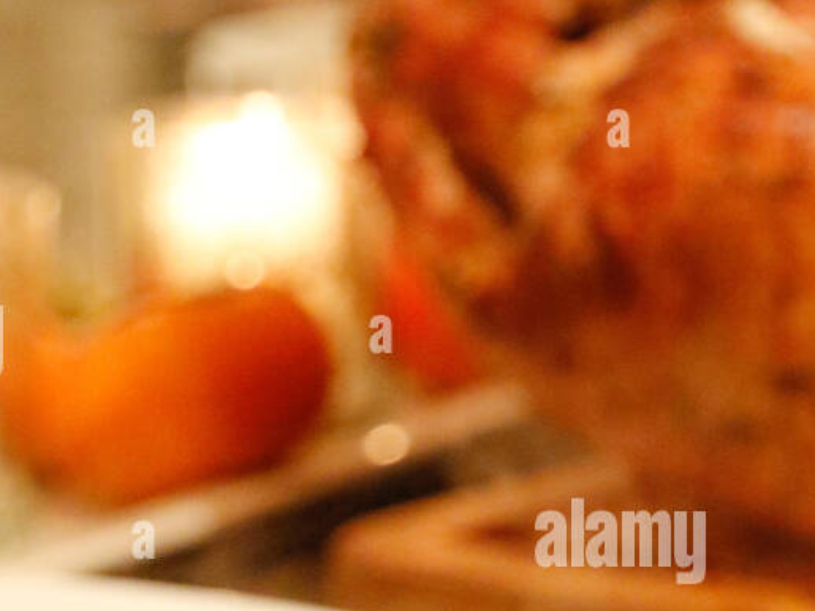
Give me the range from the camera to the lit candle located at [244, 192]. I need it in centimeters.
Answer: 136 centimetres.
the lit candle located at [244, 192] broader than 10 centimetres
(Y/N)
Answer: N.
